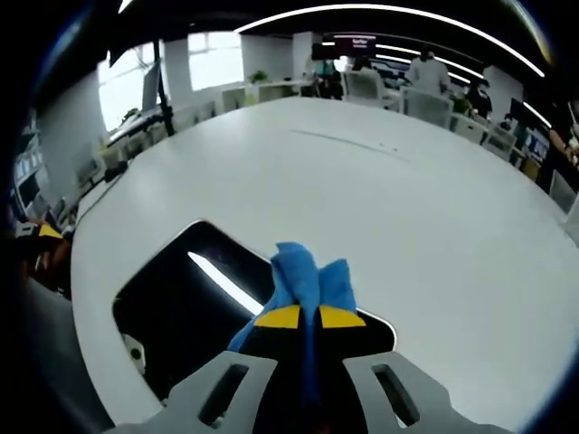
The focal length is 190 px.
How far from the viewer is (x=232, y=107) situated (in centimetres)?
357.3

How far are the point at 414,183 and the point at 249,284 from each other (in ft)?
0.886

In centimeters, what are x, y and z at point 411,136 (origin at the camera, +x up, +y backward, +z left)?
(24.9, -44.7, -32.5)

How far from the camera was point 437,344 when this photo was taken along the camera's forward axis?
9.7 cm

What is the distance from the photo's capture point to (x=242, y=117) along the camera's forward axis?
0.587 metres

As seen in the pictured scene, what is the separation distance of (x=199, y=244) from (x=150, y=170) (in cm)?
33.3

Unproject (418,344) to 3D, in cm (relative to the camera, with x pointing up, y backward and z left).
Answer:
(-9.3, -10.2, -9.0)

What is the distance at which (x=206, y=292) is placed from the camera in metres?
0.137

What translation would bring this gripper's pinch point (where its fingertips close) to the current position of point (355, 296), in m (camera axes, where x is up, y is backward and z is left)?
(-0.003, -0.011, -0.033)

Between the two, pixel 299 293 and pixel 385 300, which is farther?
pixel 385 300

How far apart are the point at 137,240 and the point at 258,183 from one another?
191mm

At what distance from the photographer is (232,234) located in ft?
0.623

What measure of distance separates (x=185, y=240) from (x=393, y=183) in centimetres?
28.2

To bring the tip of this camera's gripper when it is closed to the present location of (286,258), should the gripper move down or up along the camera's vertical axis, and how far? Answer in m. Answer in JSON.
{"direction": "up", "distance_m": 0.031}

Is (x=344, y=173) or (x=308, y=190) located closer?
(x=308, y=190)

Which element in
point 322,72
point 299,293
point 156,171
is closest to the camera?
point 299,293

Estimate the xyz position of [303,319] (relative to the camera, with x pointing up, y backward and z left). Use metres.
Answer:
(-0.054, -0.096, -0.002)

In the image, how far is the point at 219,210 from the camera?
0.721ft

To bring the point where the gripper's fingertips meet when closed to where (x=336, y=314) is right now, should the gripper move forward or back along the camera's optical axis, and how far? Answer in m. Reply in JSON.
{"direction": "back", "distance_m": 0.034}

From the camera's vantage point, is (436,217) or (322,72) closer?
(436,217)

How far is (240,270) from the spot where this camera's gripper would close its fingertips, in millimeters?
68

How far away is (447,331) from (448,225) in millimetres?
140

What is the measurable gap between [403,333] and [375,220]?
4.89 inches

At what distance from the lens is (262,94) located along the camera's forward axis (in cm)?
310.6

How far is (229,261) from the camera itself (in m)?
0.159

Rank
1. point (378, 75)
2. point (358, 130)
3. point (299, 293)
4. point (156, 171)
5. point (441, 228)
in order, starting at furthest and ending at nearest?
point (378, 75) > point (358, 130) > point (156, 171) > point (441, 228) > point (299, 293)

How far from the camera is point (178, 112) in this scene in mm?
3199
